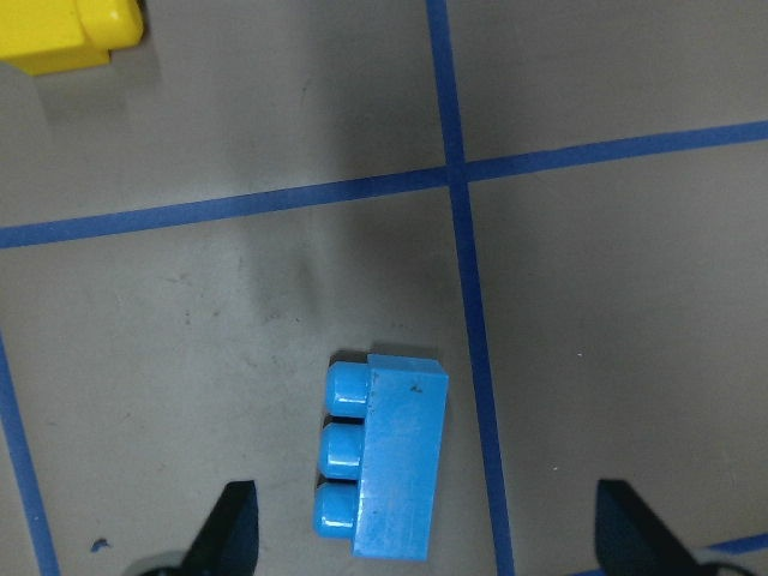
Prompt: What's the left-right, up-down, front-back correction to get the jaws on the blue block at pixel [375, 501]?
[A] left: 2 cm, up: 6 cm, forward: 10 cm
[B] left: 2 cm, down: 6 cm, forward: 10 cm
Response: [B] left: 2 cm, down: 6 cm, forward: 10 cm

